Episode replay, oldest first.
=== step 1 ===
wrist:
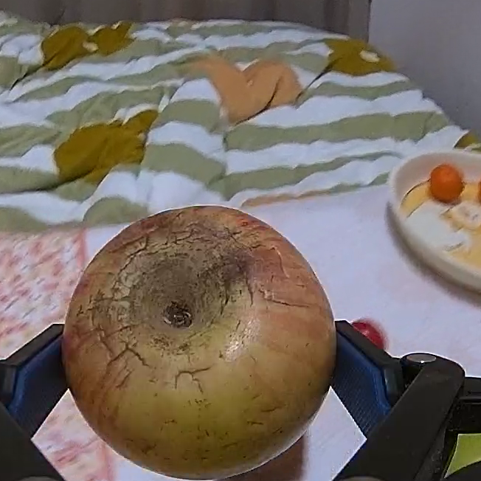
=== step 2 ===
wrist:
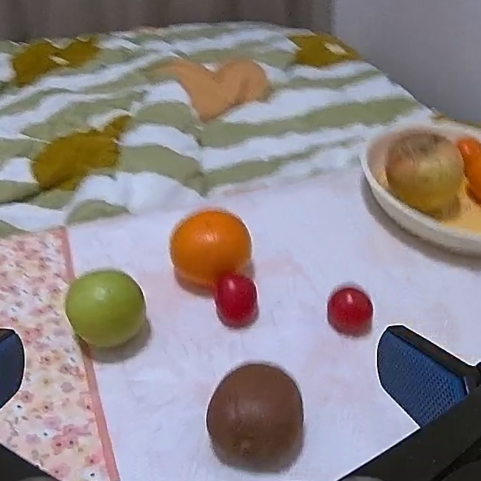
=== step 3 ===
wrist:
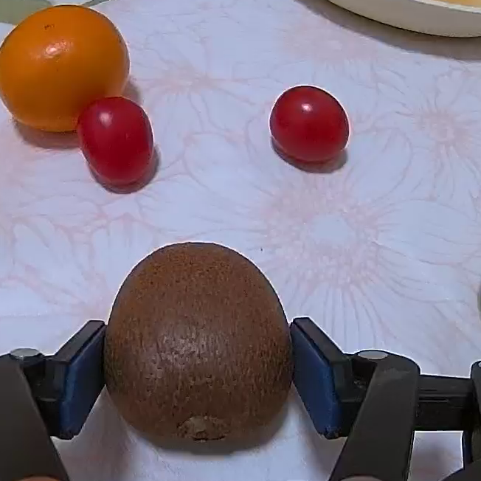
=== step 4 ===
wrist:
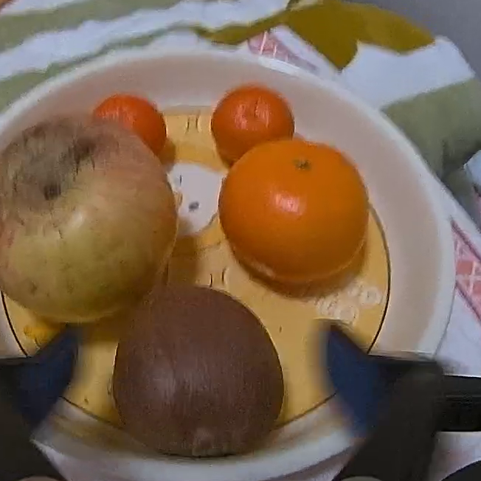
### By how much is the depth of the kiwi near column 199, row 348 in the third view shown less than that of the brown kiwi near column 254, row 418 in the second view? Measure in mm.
142 mm

